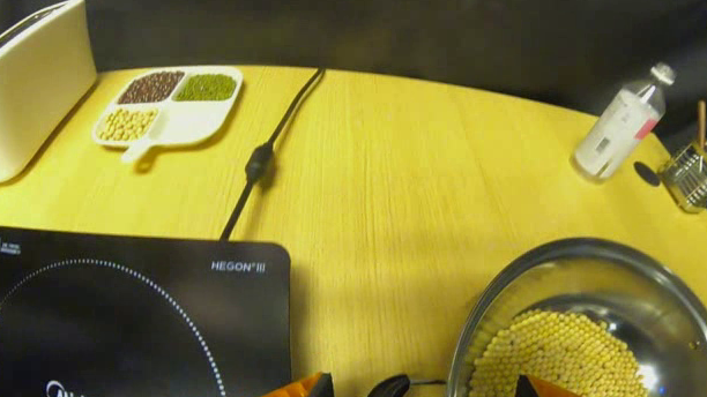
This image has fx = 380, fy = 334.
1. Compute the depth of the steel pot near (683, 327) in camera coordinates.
18.2 cm from the camera.
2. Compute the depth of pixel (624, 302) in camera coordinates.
21.5 cm from the camera.
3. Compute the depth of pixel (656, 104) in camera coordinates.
28.0 cm from the camera.
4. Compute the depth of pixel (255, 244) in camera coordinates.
21.1 cm from the camera.
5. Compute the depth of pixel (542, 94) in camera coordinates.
46.9 cm from the camera.
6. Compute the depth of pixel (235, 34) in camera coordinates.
40.6 cm from the camera.
